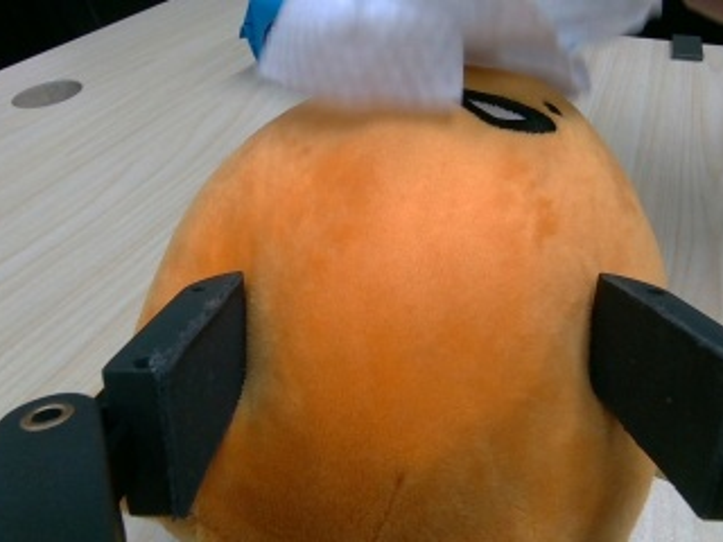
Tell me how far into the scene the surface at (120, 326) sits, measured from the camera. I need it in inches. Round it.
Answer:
8 in
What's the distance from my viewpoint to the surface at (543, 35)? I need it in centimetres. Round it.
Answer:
11 cm
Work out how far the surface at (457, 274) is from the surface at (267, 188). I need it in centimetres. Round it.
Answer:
4 cm
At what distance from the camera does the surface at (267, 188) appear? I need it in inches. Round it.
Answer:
4 in
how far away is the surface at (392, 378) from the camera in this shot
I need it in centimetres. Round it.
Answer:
8 cm
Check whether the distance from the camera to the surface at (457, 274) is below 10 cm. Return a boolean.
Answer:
true
